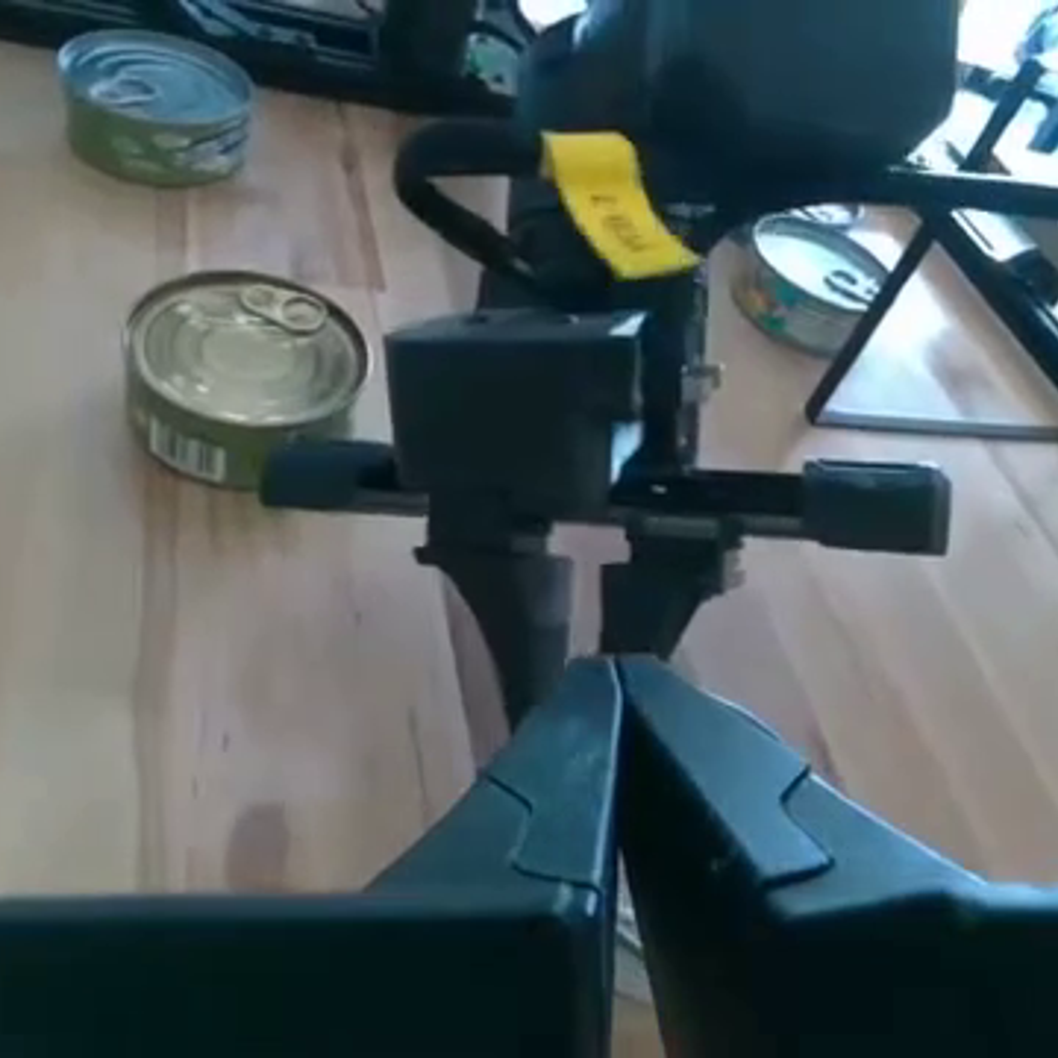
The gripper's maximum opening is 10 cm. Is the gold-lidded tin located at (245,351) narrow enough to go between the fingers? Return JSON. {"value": true}
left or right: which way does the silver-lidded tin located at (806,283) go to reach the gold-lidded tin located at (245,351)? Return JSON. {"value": "left"}
